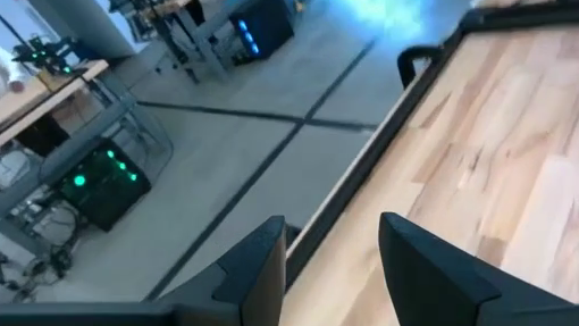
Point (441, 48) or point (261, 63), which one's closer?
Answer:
Point (441, 48)
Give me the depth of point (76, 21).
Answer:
~19.5 feet
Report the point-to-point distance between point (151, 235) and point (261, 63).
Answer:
~6.6 feet
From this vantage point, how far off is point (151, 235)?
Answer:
~7.6 feet
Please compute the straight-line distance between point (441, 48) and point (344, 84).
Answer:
~6.2 feet
